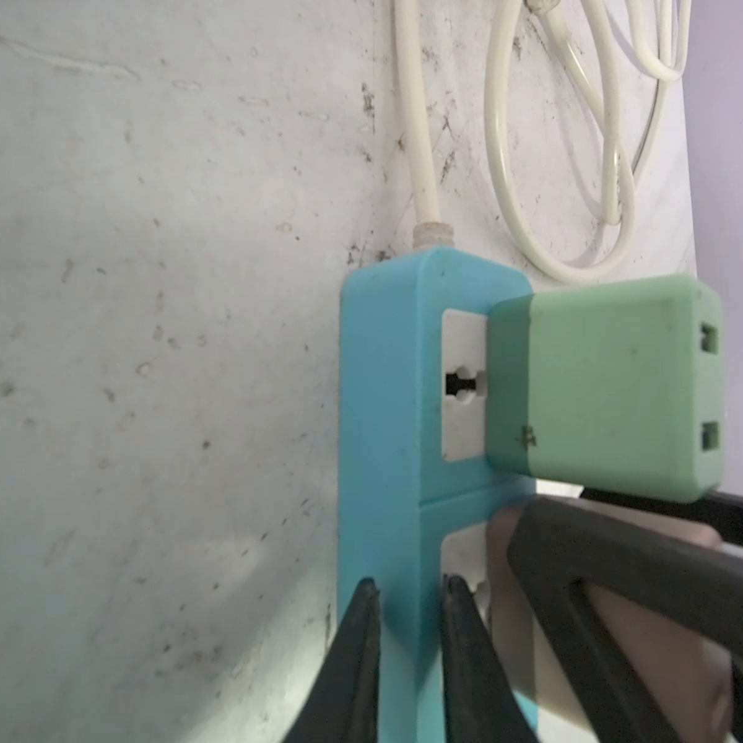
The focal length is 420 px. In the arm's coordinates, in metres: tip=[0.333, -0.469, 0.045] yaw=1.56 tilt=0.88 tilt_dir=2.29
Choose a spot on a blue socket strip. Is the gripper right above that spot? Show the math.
Blue socket strip: pixel (380, 397)
Going straight down, the gripper lands at: (409, 607)
Error right in the image ≈ -0.003 m
Error up in the image ≈ 0.044 m
Image right, in the arm's axes = (cos(yaw), sin(yaw)) = (cos(1.56), sin(1.56)) = (0.011, 1.000)
Image up, in the arm's axes = (-sin(yaw), cos(yaw)) = (-1.000, 0.011)
Move = error right × image right + error up × image up = -0.003 × (0.011, 1.000) + 0.044 × (-1.000, 0.011) = (-0.044, -0.003) m
New position = tip + move = (0.333, -0.469) + (-0.044, -0.003) = (0.289, -0.472) m
Length of the move = √((-0.044)² + (-0.003)²) = 0.044 m
Lined up (within 0.02 m)? 0.044 ≥ 0.02, so no
